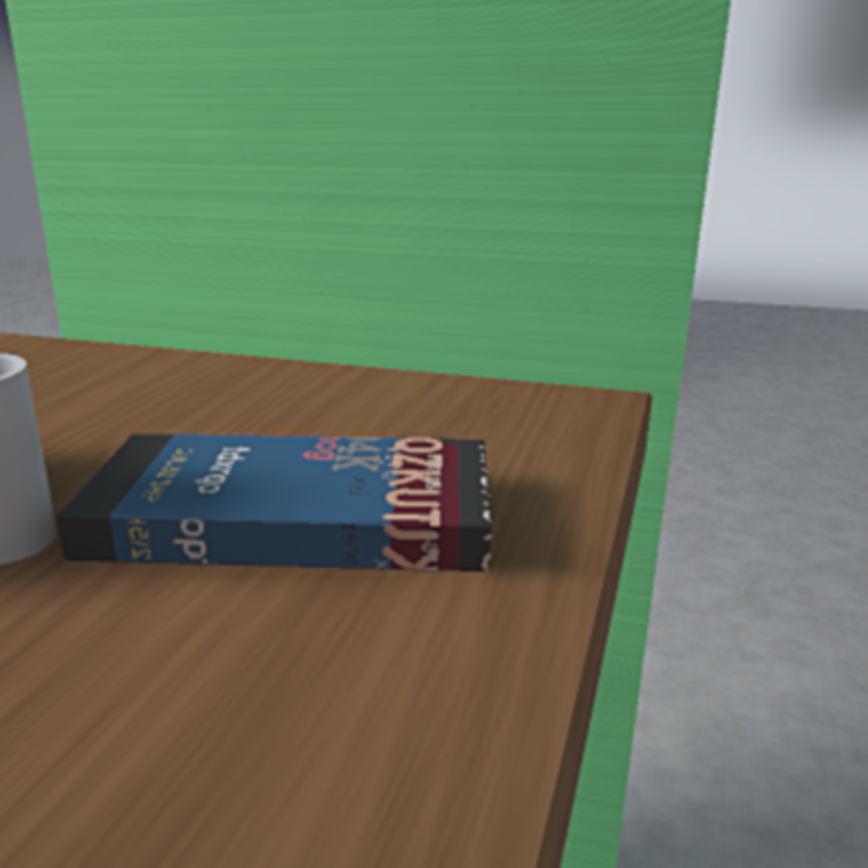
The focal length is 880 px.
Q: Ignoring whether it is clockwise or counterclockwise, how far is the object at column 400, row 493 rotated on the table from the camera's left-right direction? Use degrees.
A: 1 degree.
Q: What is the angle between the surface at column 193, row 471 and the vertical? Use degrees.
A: 90 degrees.
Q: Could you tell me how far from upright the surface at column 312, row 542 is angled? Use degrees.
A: 0 degrees.
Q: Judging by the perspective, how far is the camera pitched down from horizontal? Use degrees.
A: 21 degrees.
